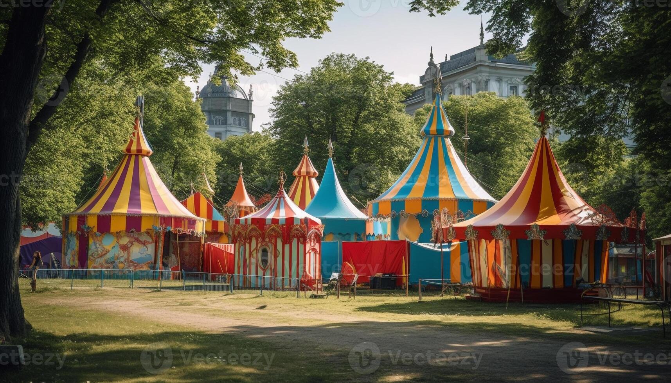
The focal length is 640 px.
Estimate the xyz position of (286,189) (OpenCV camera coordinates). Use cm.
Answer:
(-368, -13, 4797)

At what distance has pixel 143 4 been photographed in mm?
12438

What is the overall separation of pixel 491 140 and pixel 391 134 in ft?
41.6

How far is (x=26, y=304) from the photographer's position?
15.0m

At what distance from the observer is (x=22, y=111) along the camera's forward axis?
33.3ft

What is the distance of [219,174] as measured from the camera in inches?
2307

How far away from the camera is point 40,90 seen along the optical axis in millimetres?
17688

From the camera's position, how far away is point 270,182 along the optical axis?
153 ft

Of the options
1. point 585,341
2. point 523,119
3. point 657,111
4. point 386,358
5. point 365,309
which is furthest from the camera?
point 523,119

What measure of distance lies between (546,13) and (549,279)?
728 centimetres

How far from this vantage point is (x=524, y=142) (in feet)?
169

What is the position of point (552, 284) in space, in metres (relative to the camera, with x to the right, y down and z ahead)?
(5.99, 2.57, 17.72)

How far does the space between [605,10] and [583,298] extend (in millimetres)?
7252

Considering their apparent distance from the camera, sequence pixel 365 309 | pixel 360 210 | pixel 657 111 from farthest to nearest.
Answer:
pixel 360 210 > pixel 365 309 > pixel 657 111

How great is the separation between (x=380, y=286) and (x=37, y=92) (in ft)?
43.9

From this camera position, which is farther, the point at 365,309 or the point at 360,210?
the point at 360,210

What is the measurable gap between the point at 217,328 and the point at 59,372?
445cm

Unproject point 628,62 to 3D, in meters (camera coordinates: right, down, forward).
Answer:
(5.36, -2.36, 11.75)

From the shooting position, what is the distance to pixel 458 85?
6950 cm

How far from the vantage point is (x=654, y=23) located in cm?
1183

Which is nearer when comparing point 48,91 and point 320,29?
point 320,29

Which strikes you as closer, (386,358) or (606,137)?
(386,358)

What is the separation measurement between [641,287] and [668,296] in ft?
9.73
